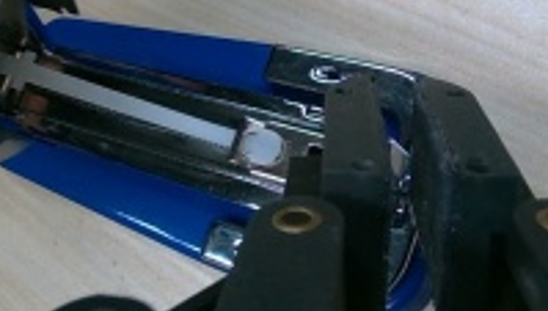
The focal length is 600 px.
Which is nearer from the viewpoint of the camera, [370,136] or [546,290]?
[546,290]

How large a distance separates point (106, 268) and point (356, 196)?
0.113m

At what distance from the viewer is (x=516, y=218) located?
0.224 ft

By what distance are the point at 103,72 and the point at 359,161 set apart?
3.60 inches

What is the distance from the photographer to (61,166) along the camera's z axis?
0.504ft

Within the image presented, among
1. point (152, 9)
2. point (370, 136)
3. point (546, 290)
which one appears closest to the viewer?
point (546, 290)

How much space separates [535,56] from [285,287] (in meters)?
0.100

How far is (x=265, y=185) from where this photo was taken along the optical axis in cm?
13.3

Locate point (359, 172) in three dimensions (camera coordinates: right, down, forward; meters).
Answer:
(0.011, 0.002, 0.077)

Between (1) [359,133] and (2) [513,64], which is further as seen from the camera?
(2) [513,64]

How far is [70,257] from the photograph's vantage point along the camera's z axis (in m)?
0.178

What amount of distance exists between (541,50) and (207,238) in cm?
8.7

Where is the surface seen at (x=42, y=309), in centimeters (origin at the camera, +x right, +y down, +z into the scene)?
(-6.3, 4.2, 17.8)

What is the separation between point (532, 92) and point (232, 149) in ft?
0.228

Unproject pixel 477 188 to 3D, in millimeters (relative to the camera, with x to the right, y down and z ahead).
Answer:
(25, 4, 71)

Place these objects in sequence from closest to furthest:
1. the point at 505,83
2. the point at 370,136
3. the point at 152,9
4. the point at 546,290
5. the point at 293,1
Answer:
the point at 546,290, the point at 370,136, the point at 505,83, the point at 293,1, the point at 152,9

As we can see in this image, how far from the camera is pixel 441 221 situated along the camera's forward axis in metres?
0.075

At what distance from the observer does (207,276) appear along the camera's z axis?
0.155 metres

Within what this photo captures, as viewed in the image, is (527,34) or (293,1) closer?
(527,34)

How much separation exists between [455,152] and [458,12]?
80mm

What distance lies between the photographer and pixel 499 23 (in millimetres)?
138

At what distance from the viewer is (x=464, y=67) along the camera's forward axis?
0.140 meters

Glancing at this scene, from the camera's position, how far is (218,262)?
0.130 meters
